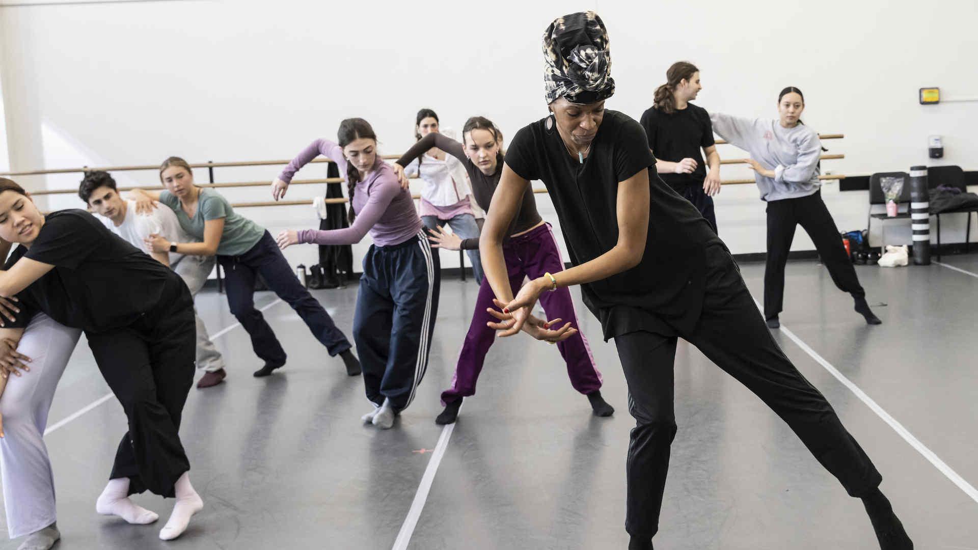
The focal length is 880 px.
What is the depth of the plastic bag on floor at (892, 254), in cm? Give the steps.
Edges: (877, 261), (908, 261)
Actual size ≈ 29.2 cm
Apparent size = 908 - 877 = 31 px
Distance = focal length × actual size / apparent size = 880 × 29.2 / 31 = 828.9 cm
